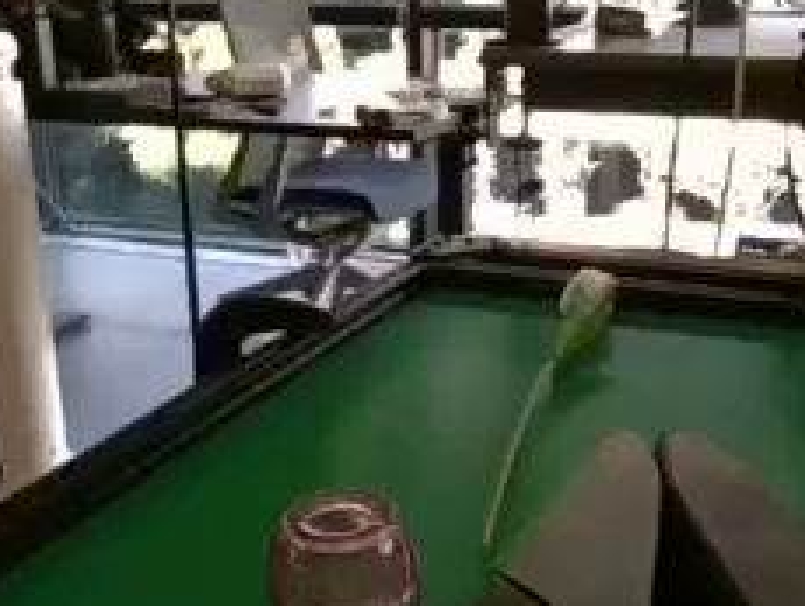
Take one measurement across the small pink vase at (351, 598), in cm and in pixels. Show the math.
True size ≈ 4.1 cm
Endpoints: (271, 598), (418, 598)
Size in pixels = 418 − 271 = 147 px
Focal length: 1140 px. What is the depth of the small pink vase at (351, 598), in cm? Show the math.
Distance from the camera = focal length × true size ÷ size in pixels = 1140 × 4.1 ÷ 147 = 31.8 cm
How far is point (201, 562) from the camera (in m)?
0.469
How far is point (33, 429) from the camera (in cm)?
226.8
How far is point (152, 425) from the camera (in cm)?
56.2
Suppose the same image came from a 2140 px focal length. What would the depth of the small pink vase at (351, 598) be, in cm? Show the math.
Distance from the camera = focal length × true size ÷ size in pixels = 2140 × 4.1 ÷ 147 = 59.7 cm
